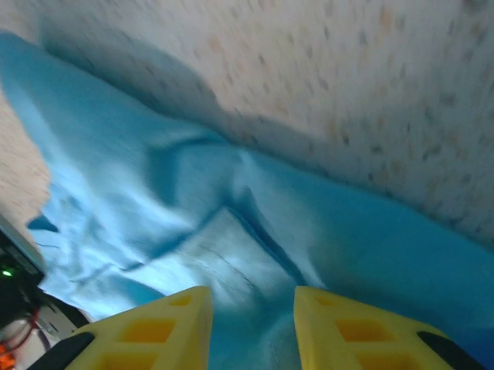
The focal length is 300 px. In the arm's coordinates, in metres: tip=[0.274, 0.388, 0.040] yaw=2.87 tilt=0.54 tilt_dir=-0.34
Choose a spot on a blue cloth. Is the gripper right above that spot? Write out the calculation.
Blue cloth: pixel (160, 208)
Spot straight below the gripper: (267, 280)
Error right in the image ≈ -0.036 m
Error up in the image ≈ 0.023 m
Image right, in the arm's axes = (cos(yaw), sin(yaw)) = (cos(2.87), sin(2.87)) = (-0.963, 0.268)
Image up, in the arm's axes = (-sin(yaw), cos(yaw)) = (-0.268, -0.963)
Move = error right × image right + error up × image up = -0.036 × (-0.963, 0.268) + 0.023 × (-0.268, -0.963) = (0.029, -0.032) m
Target = tip + move = (0.274, 0.388) + (0.029, -0.032) = (0.303, 0.356) m
Distance to move = √(0.029² + (-0.032)²) = 0.043 m
Lined up (within 0.02 m)? 0.043 ≥ 0.02, so no
